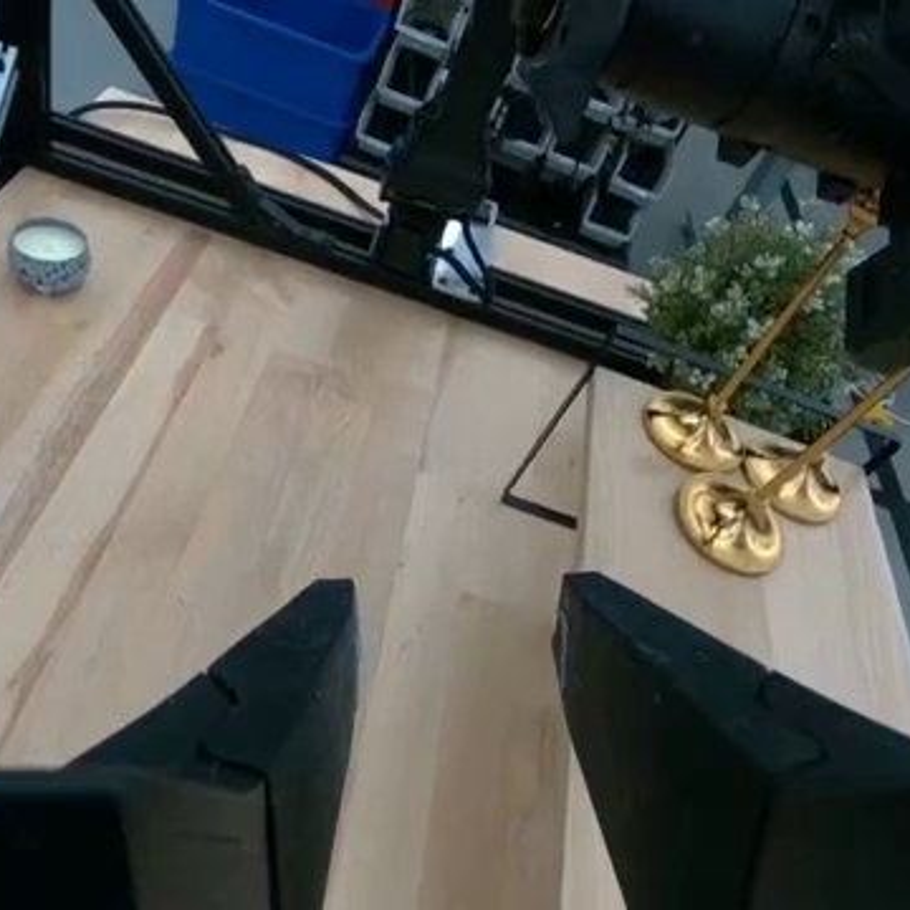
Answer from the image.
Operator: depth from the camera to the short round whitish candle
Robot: 63.7cm
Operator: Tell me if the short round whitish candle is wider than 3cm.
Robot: Yes
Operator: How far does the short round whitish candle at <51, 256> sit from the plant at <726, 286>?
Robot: 51.8cm
